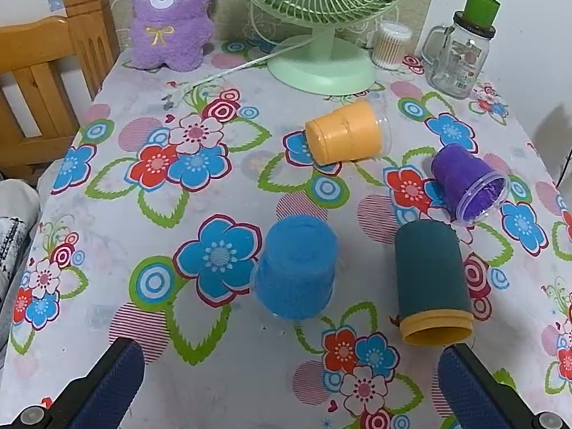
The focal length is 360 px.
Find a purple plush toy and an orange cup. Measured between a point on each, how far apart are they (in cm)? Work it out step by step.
Purple plush toy: pixel (170, 4), depth ≈ 41.4 cm
Orange cup: pixel (346, 131), depth ≈ 36.9 cm
Offset in the image plane ≈ 32.5 cm
Depth offset = 41.4 − 36.9 = 4.5 cm
Total distance = √(offset in the image plane² + depth offset²) = √(32.5² + 4.5²) = 32.8 cm
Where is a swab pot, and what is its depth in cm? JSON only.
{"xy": [392, 45], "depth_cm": 51.1}
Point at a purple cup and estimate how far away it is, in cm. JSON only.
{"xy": [467, 181], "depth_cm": 34.1}
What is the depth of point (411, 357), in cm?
29.5
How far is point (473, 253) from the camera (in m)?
0.359
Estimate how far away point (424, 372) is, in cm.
28.7
